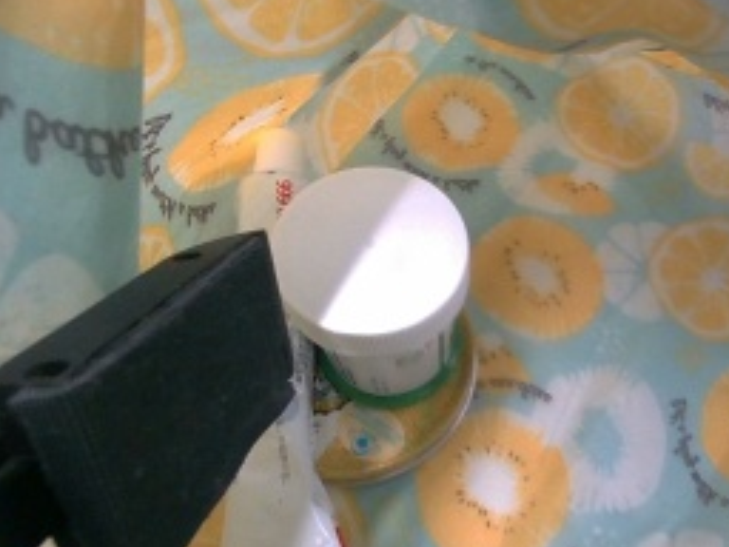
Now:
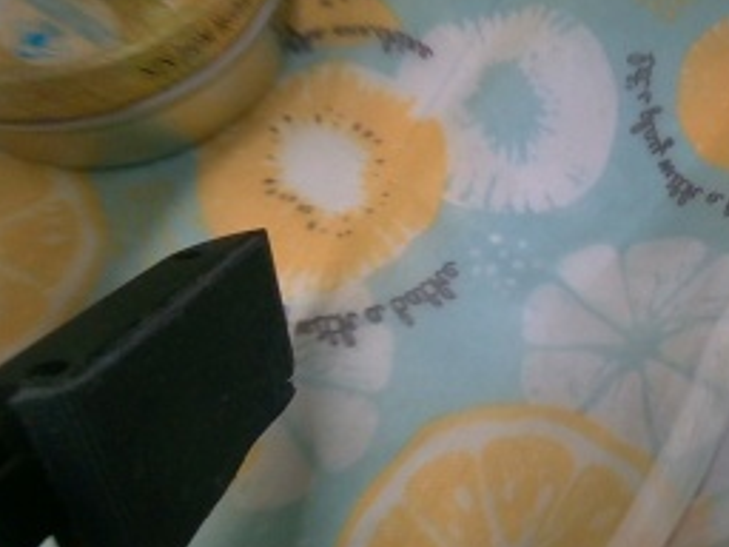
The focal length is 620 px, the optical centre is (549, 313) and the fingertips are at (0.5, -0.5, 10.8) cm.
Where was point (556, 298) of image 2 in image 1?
out of view
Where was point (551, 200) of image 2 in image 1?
[628, 503]
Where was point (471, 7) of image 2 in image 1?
[573, 362]
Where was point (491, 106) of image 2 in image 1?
[593, 442]
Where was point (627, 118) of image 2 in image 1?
[672, 444]
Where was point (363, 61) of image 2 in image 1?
[510, 405]
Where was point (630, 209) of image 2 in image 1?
[675, 507]
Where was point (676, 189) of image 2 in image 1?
[702, 493]
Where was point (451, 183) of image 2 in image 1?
[572, 497]
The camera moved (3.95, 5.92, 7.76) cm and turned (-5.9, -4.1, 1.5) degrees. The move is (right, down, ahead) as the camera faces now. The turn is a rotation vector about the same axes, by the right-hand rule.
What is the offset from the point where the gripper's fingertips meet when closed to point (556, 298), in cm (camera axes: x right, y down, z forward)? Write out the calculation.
Match in image 1: out of view, so can't triangulate
Depth by eye ≈ 10.9 cm
Right of the camera = (x − centre x) × depth / focal length = (556 − 549) × 10.9 / 620 = 0.1 cm
Down from the camera = (y − centre y) × depth / focal length = (298 − 313) × 10.9 / 620 = -0.3 cm
From the fingertips = (right, down, depth) − fingertips = (0.1, -0.3, 10.9) − (0.5, -0.5, 10.8) = (-0.4, 0.2, 0.1) cm
Between the fingers? yes
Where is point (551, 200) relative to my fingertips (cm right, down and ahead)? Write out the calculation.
Match in image 1: (628, 503)
Lens distortion: small
Without the rotation = (628, 503) rotated by (5.9, 4.1, -1.5) degrees = (675, 434)
Shift in y = 434 − 200 = 234 px
Pixels from centre = 434 − 313 = 121 px
Depth = (focal length × move down − pixels from centre × move ahead) / shift = (620 × 5.92 − 121 × 7.76) / 234 = (3670.4 − 938.96) / 234 = 2731.44 / 234 = 11.7 cm
Right of the camera = (x − centre x) × depth / focal length = (551 − 549) × 11.7 / 620 = 0.0 cm
Down from the camera = (y − centre y) × depth / focal length = (200 − 313) × 11.7 / 620 = -2.1 cm
From the fingertips = (right, down, depth) − fingertips = (0.0, -2.1, 11.7) − (0.5, -0.5, 10.8) = (-0.5, -1.6, 0.9) cm
Between the fingers? maybe
